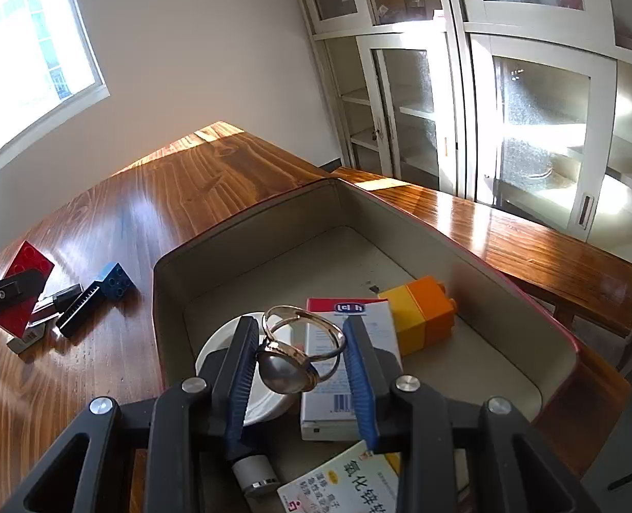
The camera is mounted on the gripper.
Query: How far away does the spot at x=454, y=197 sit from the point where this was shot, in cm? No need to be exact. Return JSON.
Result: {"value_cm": 82}
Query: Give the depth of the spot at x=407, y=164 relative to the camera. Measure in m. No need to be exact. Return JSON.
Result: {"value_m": 1.32}
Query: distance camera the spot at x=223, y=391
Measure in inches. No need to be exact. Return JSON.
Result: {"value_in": 3}
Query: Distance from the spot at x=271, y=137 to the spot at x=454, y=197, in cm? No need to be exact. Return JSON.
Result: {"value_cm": 97}
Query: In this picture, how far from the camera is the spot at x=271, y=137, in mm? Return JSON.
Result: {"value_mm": 1449}
